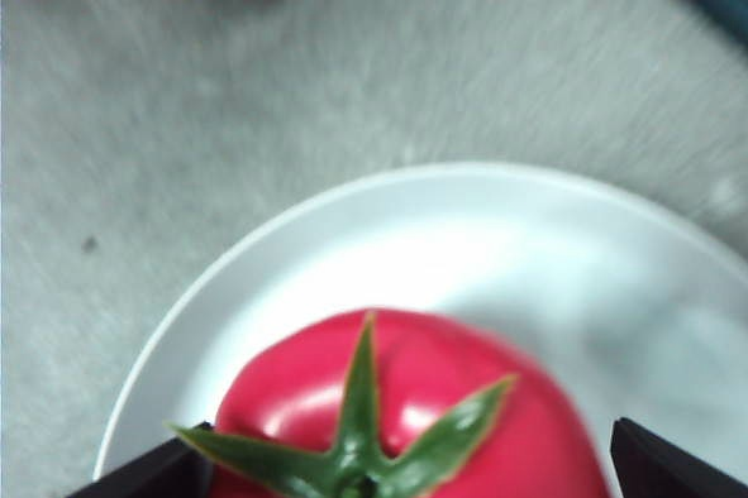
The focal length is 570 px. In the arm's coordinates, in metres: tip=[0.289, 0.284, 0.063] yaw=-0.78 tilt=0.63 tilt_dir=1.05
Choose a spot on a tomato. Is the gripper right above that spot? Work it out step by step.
Tomato: at (405, 480)
Going straight down, the gripper lands at: (419, 438)
Error right in the image ~ 0.004 m
Error up in the image ~ -0.006 m
Image right, in the arm's axes = (cos(yaw), sin(yaw)) = (cos(-0.78), sin(-0.78)) = (0.711, -0.703)
Image up, in the arm's axes = (-sin(yaw), cos(yaw)) = (0.703, 0.711)
Move = error right * image right + error up * image up = 0.004 * (0.711, -0.703) + (-0.006) * (0.703, 0.711) = (-0.001, -0.007) m
Target = tip + move = (0.289, 0.284) + (-0.001, -0.007) = (0.288, 0.277) m
Distance to move = sqrt((-0.001)**2 + (-0.007)**2) = 0.007 m
Lined up (within 0.02 m)? 0.007 < 0.02, so yes
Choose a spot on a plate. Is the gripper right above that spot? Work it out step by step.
Plate: at (506, 242)
Going straight down, the gripper lands at: (419, 438)
Error right in the image ~ 0.019 m
Error up in the image ~ 0.053 m
Image right, in the arm's axes = (cos(yaw), sin(yaw)) = (cos(-0.78), sin(-0.78)) = (0.711, -0.703)
Image up, in the arm's axes = (-sin(yaw), cos(yaw)) = (0.703, 0.711)
Move = error right * image right + error up * image up = 0.019 * (0.711, -0.703) + 0.053 * (0.703, 0.711) = (0.051, 0.024) m
Target = tip + move = (0.289, 0.284) + (0.051, 0.024) = (0.340, 0.308) m
Distance to move = sqrt(0.051**2 + 0.024**2) = 0.056 m
Lined up (within 0.02 m)? 0.056 >= 0.02, so no
